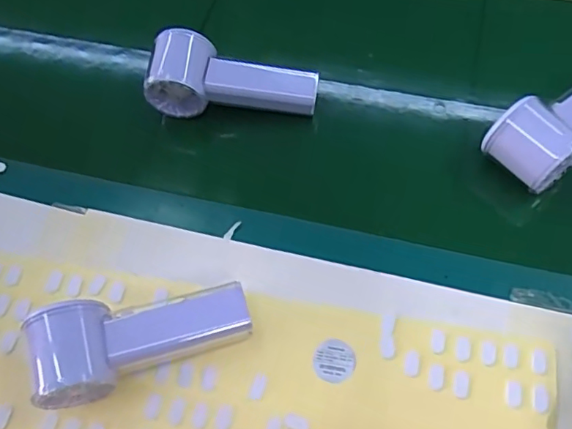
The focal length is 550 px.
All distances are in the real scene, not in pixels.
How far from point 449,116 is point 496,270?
14.7 cm

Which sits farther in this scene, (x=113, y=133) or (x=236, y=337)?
(x=113, y=133)

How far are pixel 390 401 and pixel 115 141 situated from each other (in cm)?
34.6

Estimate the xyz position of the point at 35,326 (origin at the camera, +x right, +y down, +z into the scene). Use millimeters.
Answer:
(-166, 74, 366)

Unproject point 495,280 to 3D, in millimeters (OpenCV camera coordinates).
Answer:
(159, 50, 420)

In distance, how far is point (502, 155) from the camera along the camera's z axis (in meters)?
0.439

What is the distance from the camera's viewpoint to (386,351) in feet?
1.289

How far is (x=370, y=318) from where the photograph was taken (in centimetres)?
40.5

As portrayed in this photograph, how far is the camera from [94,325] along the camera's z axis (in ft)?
1.228

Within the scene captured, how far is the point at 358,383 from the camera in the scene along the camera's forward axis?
0.387m

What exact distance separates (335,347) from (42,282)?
0.764 ft

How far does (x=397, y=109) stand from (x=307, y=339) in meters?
0.230

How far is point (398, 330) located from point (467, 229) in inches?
4.92

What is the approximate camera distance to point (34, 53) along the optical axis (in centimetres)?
57.8

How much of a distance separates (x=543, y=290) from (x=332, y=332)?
16.1 centimetres

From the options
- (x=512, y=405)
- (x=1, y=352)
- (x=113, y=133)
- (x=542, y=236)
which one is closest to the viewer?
(x=512, y=405)

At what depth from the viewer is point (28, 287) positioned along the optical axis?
17.12 inches

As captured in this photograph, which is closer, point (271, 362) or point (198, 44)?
point (271, 362)

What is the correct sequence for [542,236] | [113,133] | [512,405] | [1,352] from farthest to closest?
1. [113,133]
2. [542,236]
3. [1,352]
4. [512,405]

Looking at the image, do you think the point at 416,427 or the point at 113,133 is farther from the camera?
the point at 113,133

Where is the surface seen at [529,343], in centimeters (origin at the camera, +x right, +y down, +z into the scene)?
(17.1, 9.1, 38.9)

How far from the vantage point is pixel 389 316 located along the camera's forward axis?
0.405m

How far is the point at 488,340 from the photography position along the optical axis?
391 millimetres
